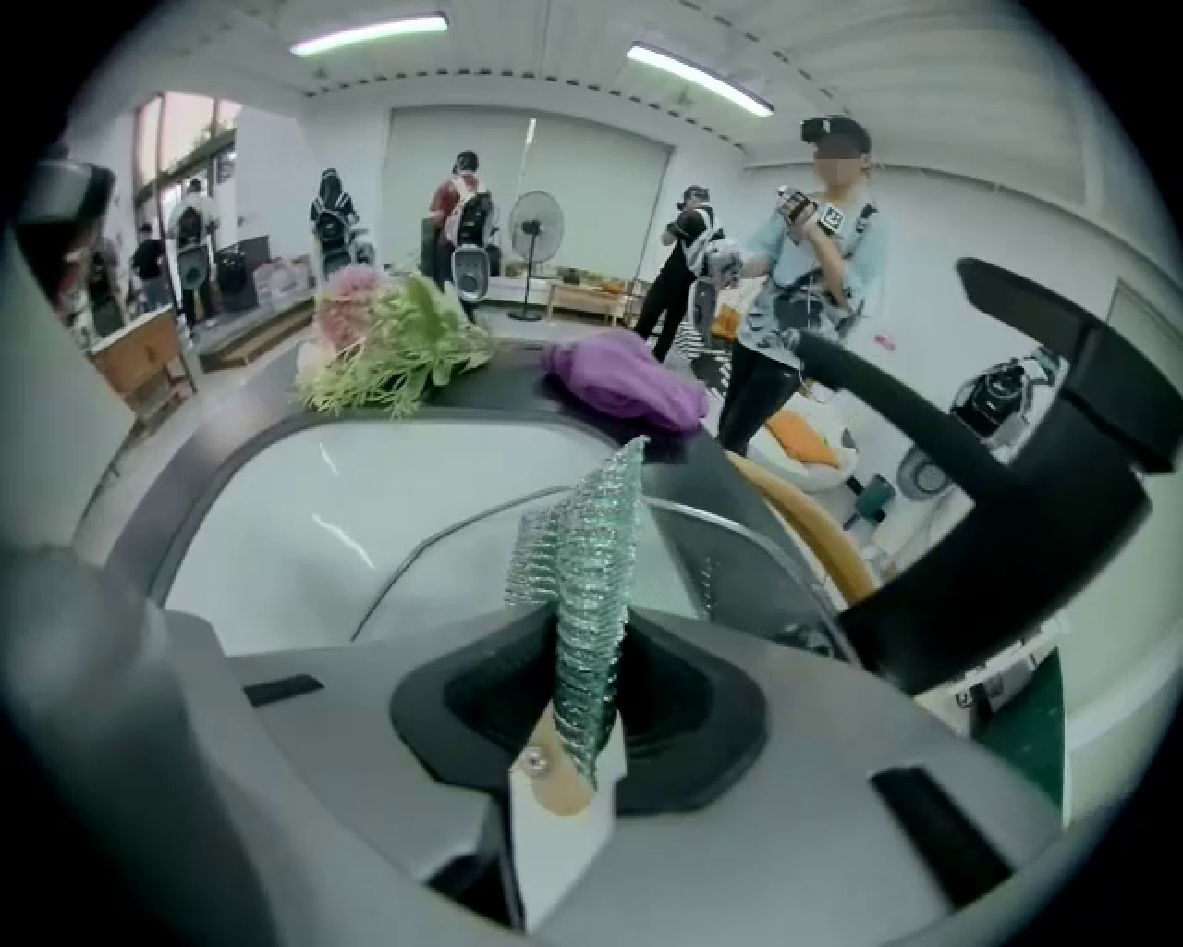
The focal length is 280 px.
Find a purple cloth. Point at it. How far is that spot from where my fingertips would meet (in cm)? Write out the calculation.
Where the fingertips would meet: at (574, 598), depth ≈ 10.7 cm
Purple cloth: at (629, 380), depth ≈ 21.3 cm
Ahead = object depth - fingertip depth = 21.3 - 10.7 = 10.6 cm
Right of the fingertips ≈ 3.7 cm
Down from the fingertips ≈ -12.3 cm
Total distance = √(ahead² + right² + down²) = √(10.6² + 3.7² + (-12.3)²) = 16.7 cm
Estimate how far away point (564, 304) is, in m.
3.260
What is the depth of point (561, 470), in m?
0.191
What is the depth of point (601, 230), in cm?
296.1
